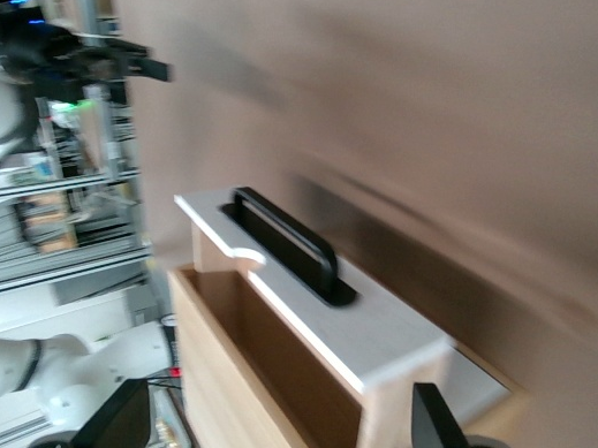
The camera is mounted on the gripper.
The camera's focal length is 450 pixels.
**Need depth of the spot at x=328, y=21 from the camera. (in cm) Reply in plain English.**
Looking through the camera, the spot at x=328, y=21 is about 49.6 cm away.

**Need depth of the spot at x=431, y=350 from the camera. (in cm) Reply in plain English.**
Looking through the camera, the spot at x=431, y=350 is about 27.0 cm away.

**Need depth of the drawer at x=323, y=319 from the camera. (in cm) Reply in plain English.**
Looking through the camera, the drawer at x=323, y=319 is about 29.5 cm away.

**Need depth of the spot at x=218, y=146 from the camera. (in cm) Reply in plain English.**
Looking through the camera, the spot at x=218, y=146 is about 85.5 cm away.

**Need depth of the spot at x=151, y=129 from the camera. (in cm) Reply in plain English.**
Looking through the camera, the spot at x=151, y=129 is about 123.8 cm away.

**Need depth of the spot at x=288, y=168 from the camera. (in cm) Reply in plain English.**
Looking through the camera, the spot at x=288, y=168 is about 64.7 cm away.

